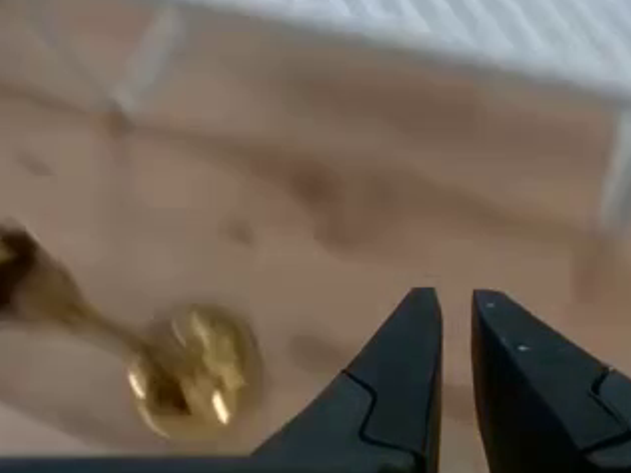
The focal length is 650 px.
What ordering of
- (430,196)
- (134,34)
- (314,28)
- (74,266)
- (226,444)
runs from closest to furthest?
(314,28)
(226,444)
(430,196)
(74,266)
(134,34)

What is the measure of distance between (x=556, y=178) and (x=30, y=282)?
0.850 feet

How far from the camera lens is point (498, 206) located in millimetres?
343

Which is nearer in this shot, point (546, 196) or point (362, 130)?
point (546, 196)

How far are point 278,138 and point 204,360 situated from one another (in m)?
0.135

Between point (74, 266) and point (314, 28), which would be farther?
point (74, 266)

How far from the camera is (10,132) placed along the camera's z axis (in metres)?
0.431

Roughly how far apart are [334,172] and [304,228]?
3.7 cm

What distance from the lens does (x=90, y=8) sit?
1.507ft

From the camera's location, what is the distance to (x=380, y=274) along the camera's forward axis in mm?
344

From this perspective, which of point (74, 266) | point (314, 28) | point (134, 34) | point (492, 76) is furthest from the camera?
point (134, 34)

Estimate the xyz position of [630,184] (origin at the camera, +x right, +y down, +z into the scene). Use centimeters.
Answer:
(13.9, -2.3, 27.1)

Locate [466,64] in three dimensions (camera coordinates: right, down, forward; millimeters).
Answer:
(55, -63, 229)

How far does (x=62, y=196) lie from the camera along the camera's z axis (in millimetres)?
404

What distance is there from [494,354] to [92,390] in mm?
305

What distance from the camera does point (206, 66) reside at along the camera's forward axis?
42.0cm

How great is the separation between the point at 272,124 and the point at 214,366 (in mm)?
146

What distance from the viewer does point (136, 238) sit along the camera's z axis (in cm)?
38.3

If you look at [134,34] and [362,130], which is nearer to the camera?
[362,130]

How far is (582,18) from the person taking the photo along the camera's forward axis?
0.218 m

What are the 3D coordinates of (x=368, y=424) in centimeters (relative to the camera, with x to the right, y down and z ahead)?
(0.5, 1.8, 6.4)

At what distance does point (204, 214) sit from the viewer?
0.380 meters

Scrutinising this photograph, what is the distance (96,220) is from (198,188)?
61 millimetres
